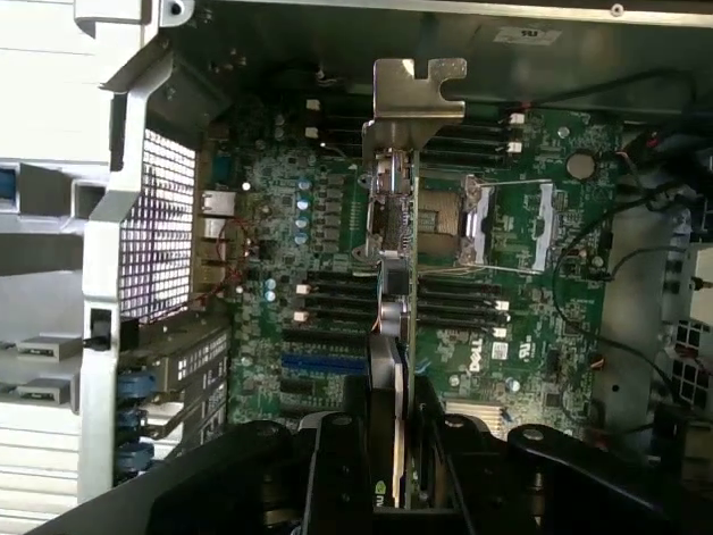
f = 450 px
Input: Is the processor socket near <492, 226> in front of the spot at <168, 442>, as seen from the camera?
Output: No
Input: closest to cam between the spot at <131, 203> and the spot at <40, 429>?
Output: The spot at <131, 203>
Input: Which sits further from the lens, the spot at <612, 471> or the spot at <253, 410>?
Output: The spot at <253, 410>
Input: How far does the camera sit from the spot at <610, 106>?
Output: Roughly 316 millimetres
